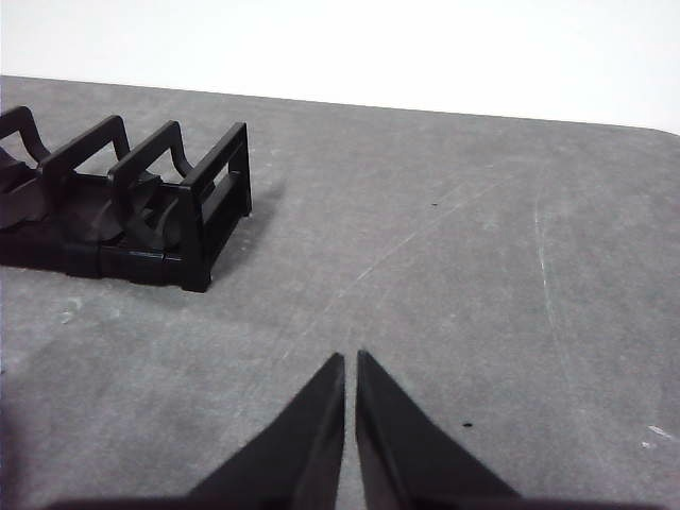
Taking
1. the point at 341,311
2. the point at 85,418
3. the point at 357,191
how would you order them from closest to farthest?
the point at 85,418, the point at 341,311, the point at 357,191

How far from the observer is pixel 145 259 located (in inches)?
12.59

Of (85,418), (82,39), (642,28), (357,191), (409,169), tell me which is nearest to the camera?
(85,418)

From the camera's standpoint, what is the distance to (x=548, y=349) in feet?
0.987

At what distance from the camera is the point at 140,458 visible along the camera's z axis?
222mm

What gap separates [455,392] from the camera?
0.874ft

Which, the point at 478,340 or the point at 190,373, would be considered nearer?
the point at 190,373

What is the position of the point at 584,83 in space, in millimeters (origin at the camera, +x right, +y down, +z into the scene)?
(323, -233, 659)

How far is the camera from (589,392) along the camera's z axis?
273 millimetres

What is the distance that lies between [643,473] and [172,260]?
0.959ft

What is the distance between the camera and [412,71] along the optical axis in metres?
0.665

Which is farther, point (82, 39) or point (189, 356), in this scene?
point (82, 39)

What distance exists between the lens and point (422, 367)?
0.281 meters

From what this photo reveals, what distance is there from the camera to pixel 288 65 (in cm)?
67.1

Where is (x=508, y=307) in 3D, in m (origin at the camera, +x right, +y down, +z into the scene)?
(0.111, 0.037, 0.332)

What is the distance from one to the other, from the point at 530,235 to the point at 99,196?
35.8cm

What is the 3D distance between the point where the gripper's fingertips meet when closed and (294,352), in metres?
0.167

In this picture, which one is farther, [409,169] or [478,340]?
[409,169]

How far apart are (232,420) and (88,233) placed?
173mm

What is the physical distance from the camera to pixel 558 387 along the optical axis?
0.902 ft

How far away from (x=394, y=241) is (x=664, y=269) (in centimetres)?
21.7

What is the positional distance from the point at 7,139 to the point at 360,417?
0.558 m

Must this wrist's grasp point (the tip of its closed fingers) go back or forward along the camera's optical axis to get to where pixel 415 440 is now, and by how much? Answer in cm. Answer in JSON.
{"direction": "back", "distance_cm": 4.3}

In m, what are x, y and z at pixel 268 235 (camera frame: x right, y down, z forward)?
(-0.065, -0.015, 0.389)

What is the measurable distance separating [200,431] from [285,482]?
0.610ft

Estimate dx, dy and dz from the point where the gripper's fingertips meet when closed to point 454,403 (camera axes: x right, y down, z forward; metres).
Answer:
(0.056, 0.052, 0.137)

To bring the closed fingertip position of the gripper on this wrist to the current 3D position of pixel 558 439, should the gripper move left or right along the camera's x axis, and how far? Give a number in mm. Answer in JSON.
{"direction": "right", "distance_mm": 106}
